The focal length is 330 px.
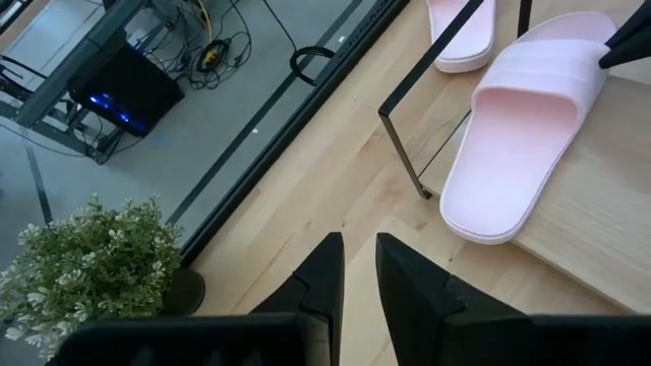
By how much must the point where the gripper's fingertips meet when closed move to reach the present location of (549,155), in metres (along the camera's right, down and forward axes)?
(0.187, -0.047, 0.181)

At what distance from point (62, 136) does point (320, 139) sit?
8.323ft

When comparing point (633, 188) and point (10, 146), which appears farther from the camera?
point (10, 146)

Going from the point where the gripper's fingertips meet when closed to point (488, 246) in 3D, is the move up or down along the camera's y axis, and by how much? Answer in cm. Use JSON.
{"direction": "down", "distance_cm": 4.4}

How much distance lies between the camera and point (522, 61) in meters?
0.31

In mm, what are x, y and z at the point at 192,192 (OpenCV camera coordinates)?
(-769, 35, 1866)

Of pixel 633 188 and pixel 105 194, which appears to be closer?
pixel 633 188

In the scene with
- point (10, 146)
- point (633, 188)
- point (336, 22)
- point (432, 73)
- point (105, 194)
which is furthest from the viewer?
point (10, 146)

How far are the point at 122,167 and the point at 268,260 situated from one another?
231.8 centimetres

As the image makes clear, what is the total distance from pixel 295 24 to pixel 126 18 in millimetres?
1088

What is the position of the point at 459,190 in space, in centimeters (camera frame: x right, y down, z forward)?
(12.1, 0.4, 30.3)

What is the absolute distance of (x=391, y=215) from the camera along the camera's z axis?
405 millimetres

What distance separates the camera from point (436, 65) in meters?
0.45

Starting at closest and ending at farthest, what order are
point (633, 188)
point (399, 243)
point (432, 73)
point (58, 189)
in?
point (399, 243) < point (633, 188) < point (432, 73) < point (58, 189)

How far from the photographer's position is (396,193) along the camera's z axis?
1.358 feet

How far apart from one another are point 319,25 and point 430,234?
1961mm

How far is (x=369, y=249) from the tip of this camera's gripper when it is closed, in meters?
0.30

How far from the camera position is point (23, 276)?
0.32m

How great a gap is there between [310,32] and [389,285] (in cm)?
219.0

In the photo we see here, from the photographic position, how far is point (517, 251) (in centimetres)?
33.3

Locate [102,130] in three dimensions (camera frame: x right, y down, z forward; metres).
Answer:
(-1.705, -0.422, 2.462)

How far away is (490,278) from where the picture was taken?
0.33m

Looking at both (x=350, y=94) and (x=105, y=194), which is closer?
(x=350, y=94)

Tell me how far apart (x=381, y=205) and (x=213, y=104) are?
6.547 ft

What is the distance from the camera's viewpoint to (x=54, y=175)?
2.68 metres

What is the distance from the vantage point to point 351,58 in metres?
0.53

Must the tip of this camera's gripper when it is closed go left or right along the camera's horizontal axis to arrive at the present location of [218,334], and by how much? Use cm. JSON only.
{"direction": "left", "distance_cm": 2.2}
